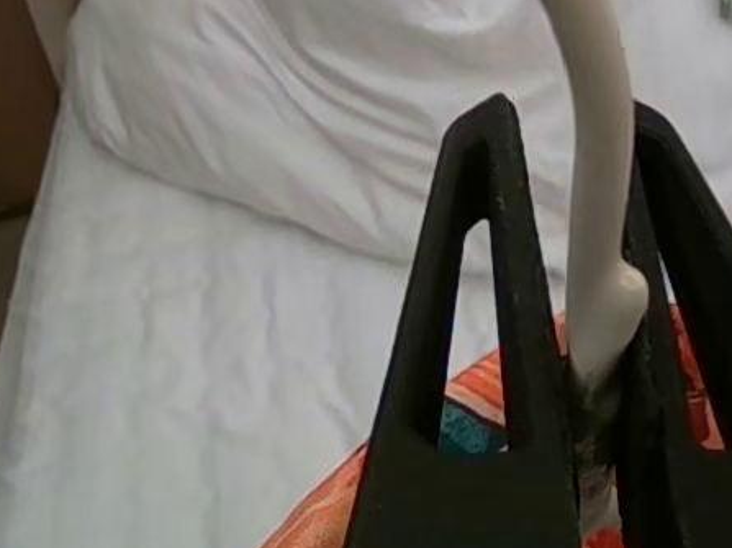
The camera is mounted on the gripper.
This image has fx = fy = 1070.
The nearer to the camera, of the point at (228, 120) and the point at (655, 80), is the point at (655, 80).
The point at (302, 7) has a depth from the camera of 103.9 centimeters.
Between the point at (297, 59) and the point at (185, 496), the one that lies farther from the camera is the point at (297, 59).
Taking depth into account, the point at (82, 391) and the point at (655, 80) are 61.2 centimeters apart.
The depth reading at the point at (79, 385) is 106.2 centimeters.
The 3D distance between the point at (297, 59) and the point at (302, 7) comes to 7.0 centimeters.
